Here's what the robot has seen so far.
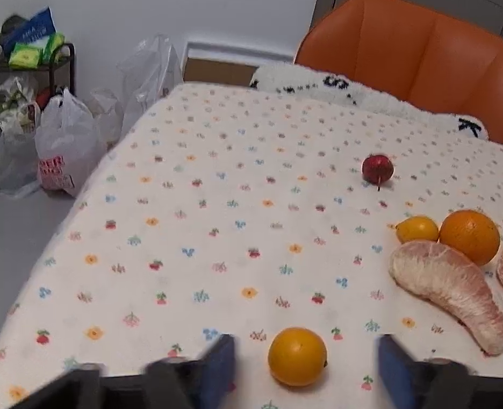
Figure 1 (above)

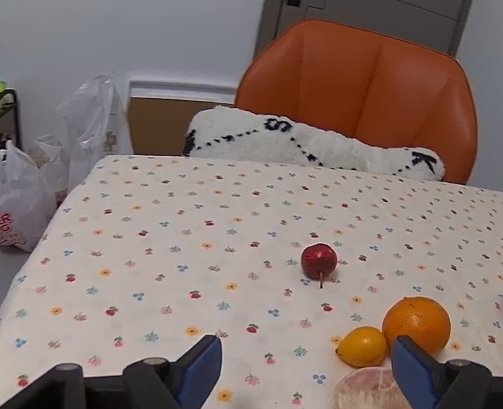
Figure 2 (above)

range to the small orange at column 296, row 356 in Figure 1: 15.0 centimeters
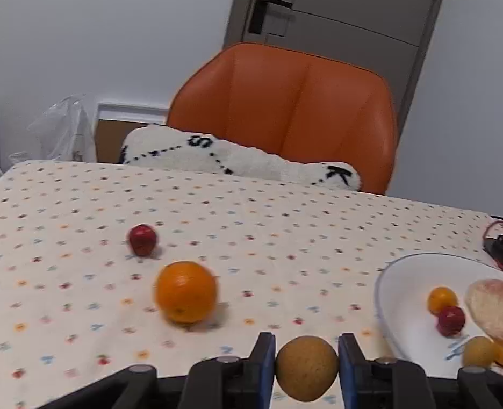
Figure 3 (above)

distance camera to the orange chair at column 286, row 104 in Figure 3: 84.6 centimeters
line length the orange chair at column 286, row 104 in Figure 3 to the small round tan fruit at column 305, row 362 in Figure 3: 76.9 centimeters
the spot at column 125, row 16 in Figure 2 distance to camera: 141.5 centimeters
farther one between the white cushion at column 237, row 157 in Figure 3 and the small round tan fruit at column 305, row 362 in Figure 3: The white cushion
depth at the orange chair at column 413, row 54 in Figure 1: 77.9 centimeters
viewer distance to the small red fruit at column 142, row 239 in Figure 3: 32.1 centimeters
